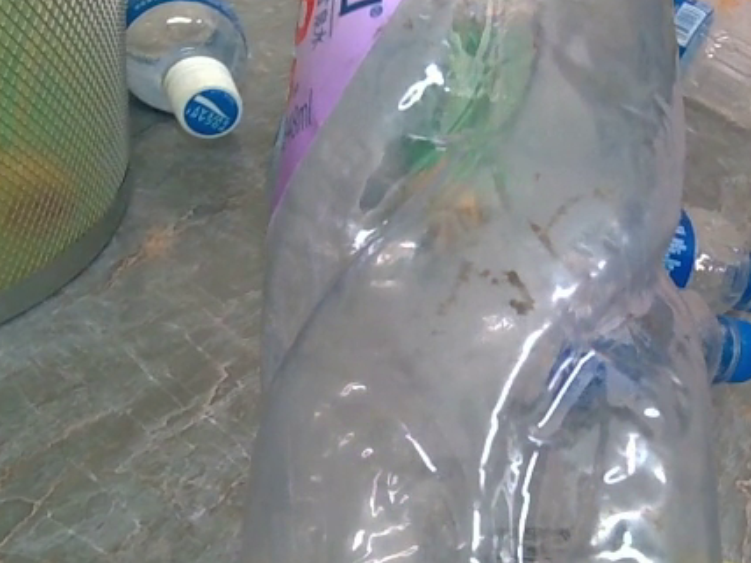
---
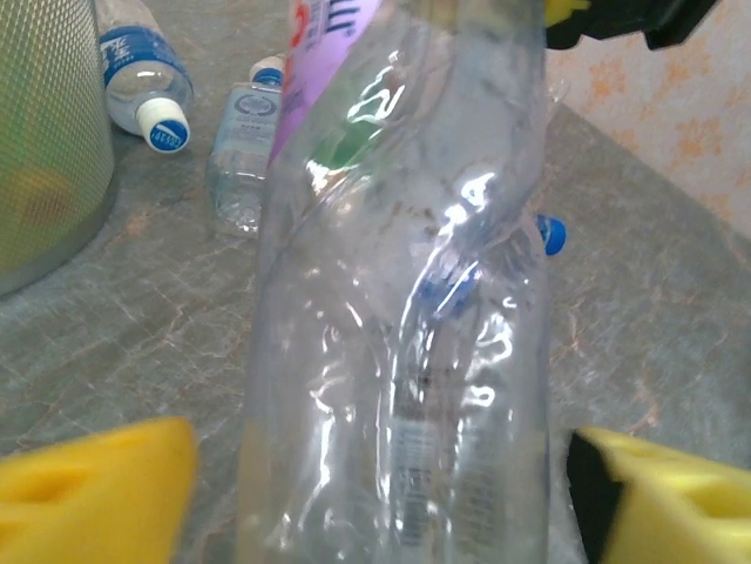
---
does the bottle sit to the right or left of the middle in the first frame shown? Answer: left
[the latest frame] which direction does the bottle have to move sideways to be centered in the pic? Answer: right
